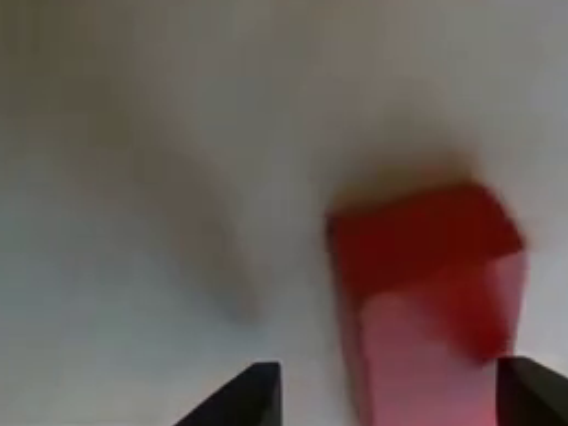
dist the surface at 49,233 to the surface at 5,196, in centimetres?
0.8 centimeters
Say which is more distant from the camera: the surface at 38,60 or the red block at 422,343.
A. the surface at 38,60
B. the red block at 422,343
B
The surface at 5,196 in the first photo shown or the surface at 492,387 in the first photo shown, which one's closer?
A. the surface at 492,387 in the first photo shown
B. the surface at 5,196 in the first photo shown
B
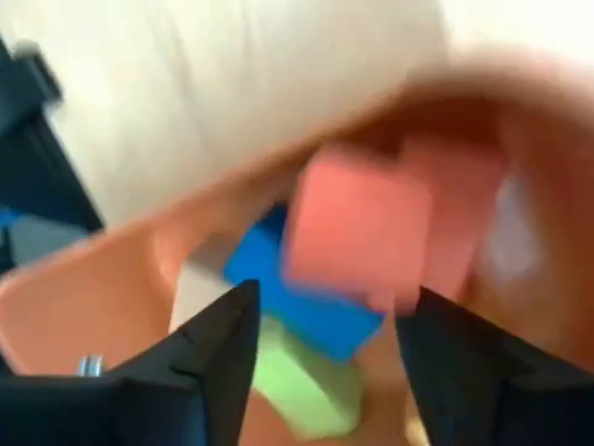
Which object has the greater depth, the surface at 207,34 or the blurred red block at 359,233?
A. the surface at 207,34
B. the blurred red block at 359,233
A
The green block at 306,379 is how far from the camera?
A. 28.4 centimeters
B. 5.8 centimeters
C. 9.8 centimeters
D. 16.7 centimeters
D
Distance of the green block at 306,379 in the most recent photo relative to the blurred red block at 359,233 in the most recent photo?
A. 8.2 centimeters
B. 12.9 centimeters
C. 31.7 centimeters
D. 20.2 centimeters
A
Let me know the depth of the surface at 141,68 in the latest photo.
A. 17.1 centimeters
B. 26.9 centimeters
A
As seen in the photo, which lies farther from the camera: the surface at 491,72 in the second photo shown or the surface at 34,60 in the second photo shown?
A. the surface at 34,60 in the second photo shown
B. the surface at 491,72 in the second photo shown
A
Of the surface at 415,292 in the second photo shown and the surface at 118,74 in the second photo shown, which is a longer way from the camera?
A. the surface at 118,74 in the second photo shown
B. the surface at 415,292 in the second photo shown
A
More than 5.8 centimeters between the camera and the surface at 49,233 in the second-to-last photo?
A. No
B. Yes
B
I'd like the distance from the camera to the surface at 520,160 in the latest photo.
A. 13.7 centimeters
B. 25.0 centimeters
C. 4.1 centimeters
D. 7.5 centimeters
A
